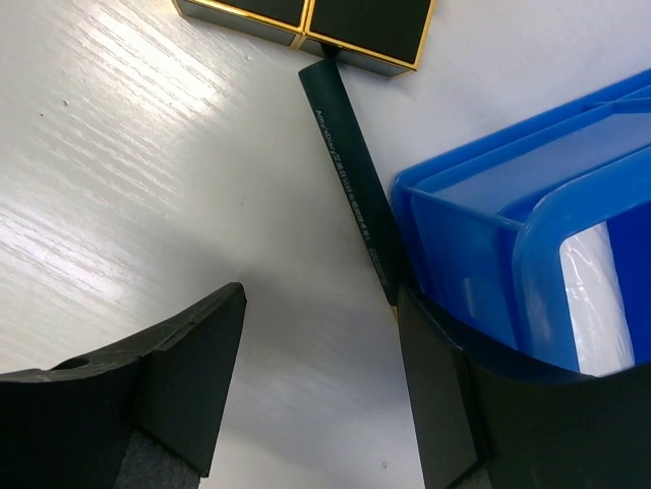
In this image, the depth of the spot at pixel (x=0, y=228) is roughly 12.8 centimeters.
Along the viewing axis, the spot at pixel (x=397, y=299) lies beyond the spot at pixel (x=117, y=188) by 2.5 centimeters.
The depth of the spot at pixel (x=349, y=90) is 14.1 centimeters.
